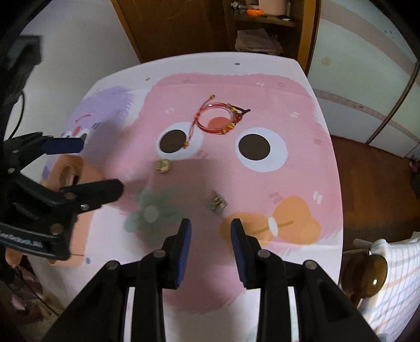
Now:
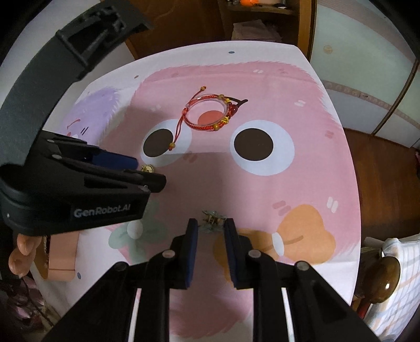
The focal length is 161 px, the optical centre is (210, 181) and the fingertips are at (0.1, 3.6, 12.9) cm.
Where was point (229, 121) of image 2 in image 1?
[235, 127]
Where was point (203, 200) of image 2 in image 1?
[212, 189]
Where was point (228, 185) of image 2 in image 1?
[233, 178]
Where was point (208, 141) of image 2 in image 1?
[217, 142]
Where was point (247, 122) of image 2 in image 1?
[250, 128]
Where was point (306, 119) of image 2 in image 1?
[299, 128]
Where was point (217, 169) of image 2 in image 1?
[224, 165]
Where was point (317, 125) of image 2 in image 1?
[308, 133]
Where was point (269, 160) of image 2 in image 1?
[267, 160]
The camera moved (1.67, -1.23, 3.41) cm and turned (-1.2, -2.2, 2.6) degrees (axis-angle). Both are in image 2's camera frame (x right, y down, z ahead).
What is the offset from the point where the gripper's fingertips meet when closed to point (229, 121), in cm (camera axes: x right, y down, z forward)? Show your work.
Match in image 1: (235, 127)
Lens distortion: small
With the camera's turn undone = (235, 127) rotated by (1.2, 2.2, -2.6) degrees = (239, 122)
Disparity in x = 239 - 229 = 10 px
Pixels from centre = 239 - 210 = 29 px
Depth = (focal length * move right - pixels from centre * move ahead) / disparity = (161 * 1.67 - 29 * 3.41) / 10 = (268.87 - 98.89) / 10 = 169.98 / 10 = 17.0 cm
Right of the camera ~ 2.2 cm
Down from the camera ~ -6.6 cm
From the fingertips = (right, down, depth) - fingertips = (2.2, -6.6, 17.0) - (0.1, 3.6, 12.9) = (2.1, -10.2, 4.1) cm
Would the fingertips close on that exact spot? no
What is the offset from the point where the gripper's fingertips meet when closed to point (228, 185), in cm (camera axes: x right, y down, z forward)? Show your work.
Match in image 1: (233, 178)
Lens distortion: small
With the camera's turn undone = (233, 178) rotated by (1.2, 2.2, -2.6) degrees = (239, 173)
Disparity in y = 173 - 185 = -12 px
Pixels from centre = 173 - 181 = -8 px
Depth = (focal length * move down - pixels from centre * move ahead) / disparity = (161 * (-1.23) - (-8) * 3.41) / (-12) = (-198.03 - (-27.28)) / (-12) = -170.75 / (-12) = 14.2 cm
Right of the camera = (x - centre x) * depth / focal length = (228 - 210) * 14.2 / 161 = 1.6 cm
Down from the camera = (y - centre y) * depth / focal length = (185 - 181) * 14.2 / 161 = 0.4 cm
From the fingertips = (right, down, depth) - fingertips = (1.6, 0.4, 14.2) - (0.1, 3.6, 12.9) = (1.5, -3.2, 1.3) cm
Would the fingertips close on that exact spot? no
